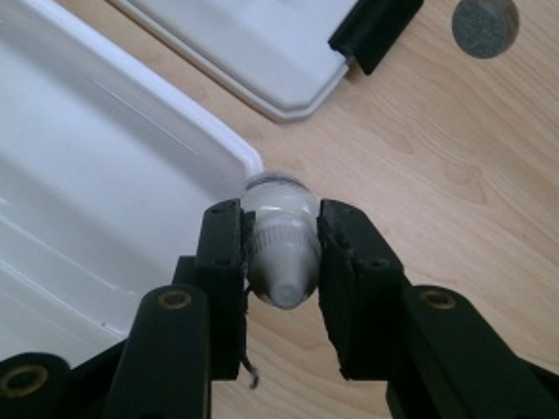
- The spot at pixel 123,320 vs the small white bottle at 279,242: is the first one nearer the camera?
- Nope.
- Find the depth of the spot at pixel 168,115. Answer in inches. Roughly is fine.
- Maybe 11 inches.
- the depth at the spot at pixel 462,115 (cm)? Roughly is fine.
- It's 31 centimeters away.
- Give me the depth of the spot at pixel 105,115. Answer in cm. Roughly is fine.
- I'd say 29 centimeters.
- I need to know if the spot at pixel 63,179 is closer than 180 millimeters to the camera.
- Nope.
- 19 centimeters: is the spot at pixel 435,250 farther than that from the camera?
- Yep.
